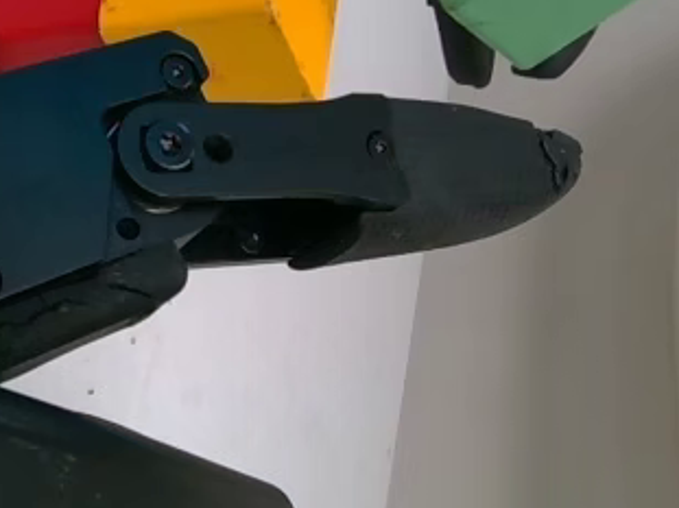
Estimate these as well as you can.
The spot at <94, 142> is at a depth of 8.5 cm.
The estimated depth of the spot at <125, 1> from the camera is 22.6 cm.
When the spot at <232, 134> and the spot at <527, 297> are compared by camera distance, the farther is the spot at <527, 297>.
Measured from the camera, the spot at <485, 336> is 105.8 cm away.
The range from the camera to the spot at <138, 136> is 8.6 cm.
